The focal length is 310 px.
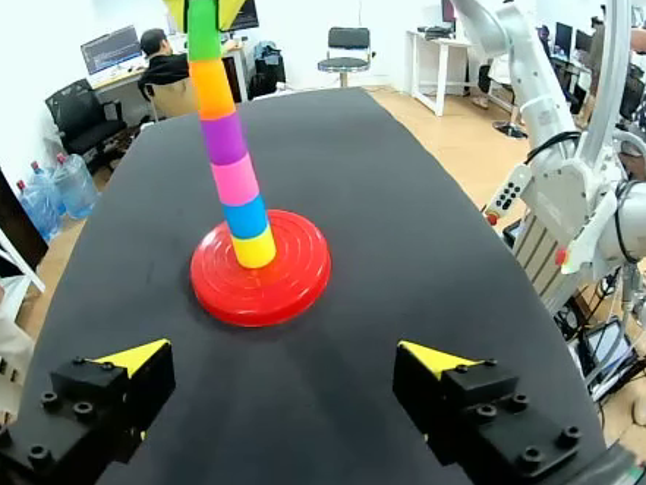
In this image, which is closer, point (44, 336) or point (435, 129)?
point (44, 336)

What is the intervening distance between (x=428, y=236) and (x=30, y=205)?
2.217m

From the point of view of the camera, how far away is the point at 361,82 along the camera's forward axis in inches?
126.08

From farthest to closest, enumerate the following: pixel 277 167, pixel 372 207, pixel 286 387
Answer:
pixel 277 167, pixel 372 207, pixel 286 387

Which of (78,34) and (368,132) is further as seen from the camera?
(78,34)

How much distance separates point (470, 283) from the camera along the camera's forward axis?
349mm

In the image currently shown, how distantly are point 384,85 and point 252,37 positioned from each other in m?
1.588

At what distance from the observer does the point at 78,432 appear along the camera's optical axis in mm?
39

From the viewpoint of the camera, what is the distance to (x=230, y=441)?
228mm

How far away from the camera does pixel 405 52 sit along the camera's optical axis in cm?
288.8

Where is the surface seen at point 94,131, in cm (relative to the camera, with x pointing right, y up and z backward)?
(-178.9, 89.2, -184.0)

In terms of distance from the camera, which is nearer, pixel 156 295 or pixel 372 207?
pixel 156 295

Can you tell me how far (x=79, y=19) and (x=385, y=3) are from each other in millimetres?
3379

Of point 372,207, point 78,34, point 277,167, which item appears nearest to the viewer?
point 372,207

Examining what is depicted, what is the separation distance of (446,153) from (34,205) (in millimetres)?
2904

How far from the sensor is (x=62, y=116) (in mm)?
1634

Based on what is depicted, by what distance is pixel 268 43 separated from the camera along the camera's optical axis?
8.874ft

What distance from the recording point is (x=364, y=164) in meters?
0.546

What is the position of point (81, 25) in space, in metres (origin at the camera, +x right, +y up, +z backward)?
(-2.527, 2.386, -1.926)

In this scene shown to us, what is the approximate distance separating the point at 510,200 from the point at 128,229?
2.357 ft

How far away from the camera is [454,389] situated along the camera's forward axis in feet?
0.229

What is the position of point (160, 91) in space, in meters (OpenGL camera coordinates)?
(-1.060, 1.017, -1.676)

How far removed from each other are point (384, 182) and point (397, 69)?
10.652ft
